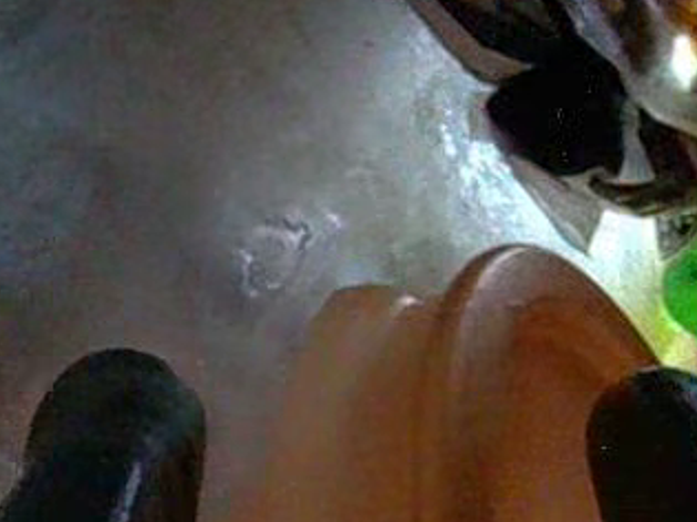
how much further back is point (399, 65) compared to point (490, 348)
Measure in inches. 3.8 in
Camera-to-point (51, 487) range (inches)? 2.8 in
What's the depth of point (3, 215) in this frame (inches)? 4.8 in
Depth to point (122, 489), please. Measure in inches. 2.8 in
I need to know: is point (288, 213) over 10 in from the camera? Write 1 for yes and 0 for no. 0
